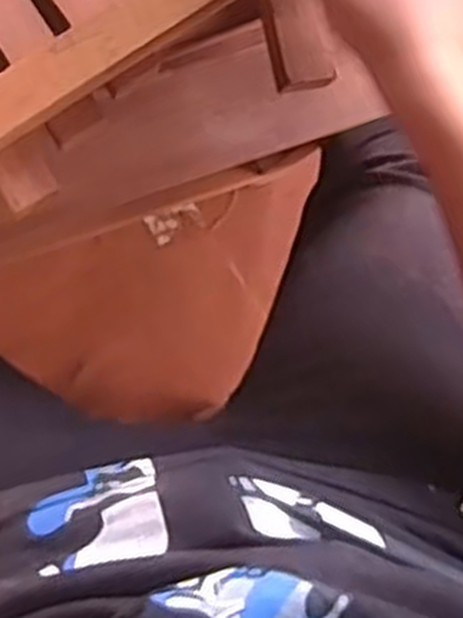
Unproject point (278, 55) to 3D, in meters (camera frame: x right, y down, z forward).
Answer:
(0.030, -0.155, 0.566)

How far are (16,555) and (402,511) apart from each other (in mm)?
169

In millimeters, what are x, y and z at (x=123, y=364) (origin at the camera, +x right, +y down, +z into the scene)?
(-129, 64, 1132)

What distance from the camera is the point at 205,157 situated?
63.2 cm

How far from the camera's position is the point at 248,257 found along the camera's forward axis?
3.760 feet

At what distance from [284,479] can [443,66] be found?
206mm

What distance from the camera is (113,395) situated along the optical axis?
113.6cm

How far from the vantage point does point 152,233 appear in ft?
3.66

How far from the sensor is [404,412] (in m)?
0.50

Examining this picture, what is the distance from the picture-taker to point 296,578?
0.36 m

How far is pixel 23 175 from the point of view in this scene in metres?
0.53

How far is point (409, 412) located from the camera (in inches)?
19.71

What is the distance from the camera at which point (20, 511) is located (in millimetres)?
443

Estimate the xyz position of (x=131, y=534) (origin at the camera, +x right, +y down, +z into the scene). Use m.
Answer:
(-0.044, 0.094, 0.421)
